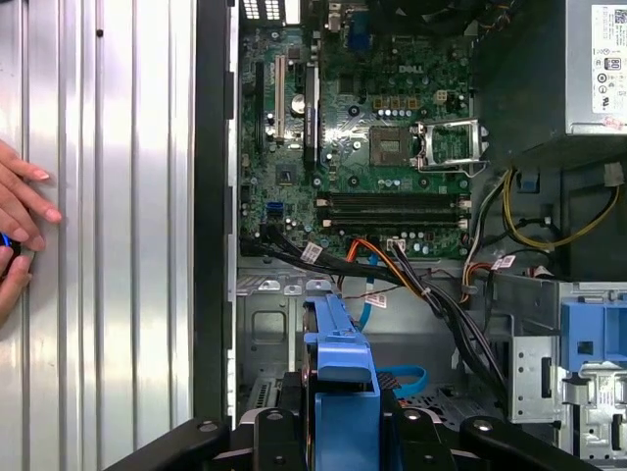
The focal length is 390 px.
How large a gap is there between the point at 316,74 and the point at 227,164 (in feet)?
0.469

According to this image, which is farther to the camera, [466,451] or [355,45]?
[355,45]

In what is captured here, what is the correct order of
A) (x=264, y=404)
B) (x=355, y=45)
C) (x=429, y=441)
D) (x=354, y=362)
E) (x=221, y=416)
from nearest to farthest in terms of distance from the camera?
(x=429, y=441), (x=354, y=362), (x=221, y=416), (x=264, y=404), (x=355, y=45)

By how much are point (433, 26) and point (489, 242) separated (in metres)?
0.226

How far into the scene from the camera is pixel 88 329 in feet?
1.394

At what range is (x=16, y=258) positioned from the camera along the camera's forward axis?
39.7 cm

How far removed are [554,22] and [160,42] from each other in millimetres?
386

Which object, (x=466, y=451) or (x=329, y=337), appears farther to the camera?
(x=329, y=337)

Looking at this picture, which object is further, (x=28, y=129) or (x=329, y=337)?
(x=28, y=129)

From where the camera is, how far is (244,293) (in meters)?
0.271

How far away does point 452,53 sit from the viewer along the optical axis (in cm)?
41.9

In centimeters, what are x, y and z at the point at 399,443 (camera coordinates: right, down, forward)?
(2.3, 5.2, 10.0)

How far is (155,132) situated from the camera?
0.430 meters

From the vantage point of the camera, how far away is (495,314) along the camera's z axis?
364mm

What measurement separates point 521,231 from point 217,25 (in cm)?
36.7

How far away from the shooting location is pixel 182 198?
0.431 m

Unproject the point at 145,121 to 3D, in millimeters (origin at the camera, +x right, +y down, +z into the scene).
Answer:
(-185, -134, 430)

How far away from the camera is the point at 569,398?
0.888 ft

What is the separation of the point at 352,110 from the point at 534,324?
0.268 m

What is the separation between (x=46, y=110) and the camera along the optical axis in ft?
1.395

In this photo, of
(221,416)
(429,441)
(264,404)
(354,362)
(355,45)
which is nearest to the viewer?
(429,441)

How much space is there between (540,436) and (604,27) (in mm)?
305

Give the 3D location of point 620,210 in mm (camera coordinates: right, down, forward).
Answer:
(278, -28, 345)
